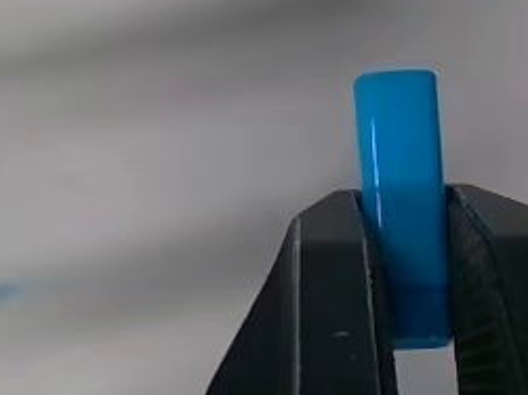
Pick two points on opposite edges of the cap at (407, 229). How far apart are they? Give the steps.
Physical span ≈ 3.2 cm
Endpoints: (394, 72), (417, 350)
Span in the image = sqrt((417 - 394)^2 + (350 - 72)^2) = 279 px
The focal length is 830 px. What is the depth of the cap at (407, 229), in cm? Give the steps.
Depth = focal length * physical span / span in the image = 830 * 3.2 / 279 = 9.5 cm
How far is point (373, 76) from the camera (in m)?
0.10
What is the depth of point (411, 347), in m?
0.09
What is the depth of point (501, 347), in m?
0.07
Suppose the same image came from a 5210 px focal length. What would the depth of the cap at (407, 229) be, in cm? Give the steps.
Depth = focal length * physical span / span in the image = 5210 * 3.2 / 279 = 59.8 cm
